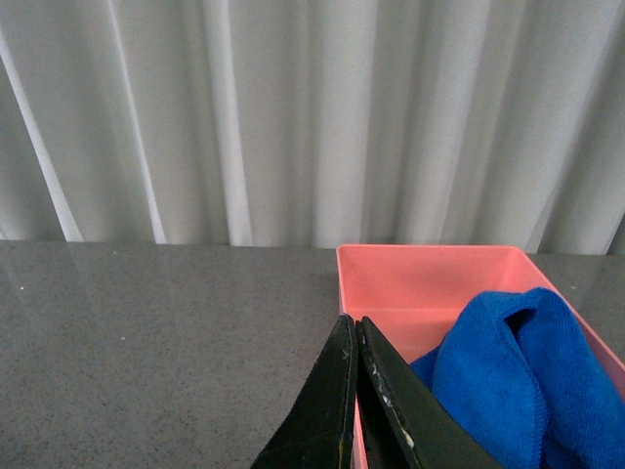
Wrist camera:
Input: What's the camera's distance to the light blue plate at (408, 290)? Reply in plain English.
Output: This photo doesn't show any light blue plate.
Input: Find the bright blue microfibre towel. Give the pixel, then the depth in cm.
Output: (523, 376), 29.9 centimeters
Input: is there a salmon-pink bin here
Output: yes
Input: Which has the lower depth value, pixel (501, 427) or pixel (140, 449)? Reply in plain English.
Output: Pixel (501, 427) is in front.
